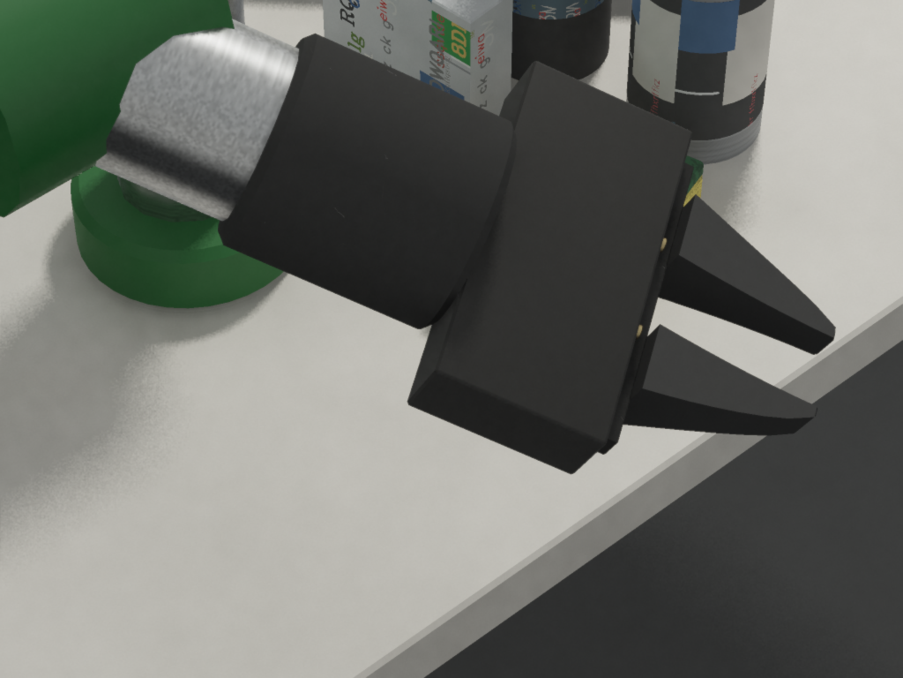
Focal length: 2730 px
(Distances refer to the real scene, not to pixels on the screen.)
- How far is the spot at column 374, row 316 from the spot at column 591, row 463?
- 124 mm
- How far is the spot at column 574, row 41 from the spot at column 97, row 26?
- 479 mm
- How far is the spot at column 401, row 60 from the spot at column 573, row 449?
- 435 mm
- what depth is the spot at column 573, row 449 at
- 858 mm
- Which is nearest the camera out of the spot at column 97, row 26 and the spot at column 591, row 463?
- The spot at column 97, row 26
- Does the spot at column 401, row 60 sit beyond the 900 mm mark from the camera? Return a boolean.
- True
- How far into the scene is the spot at column 94, row 124, counting from the camera?
- 828 mm
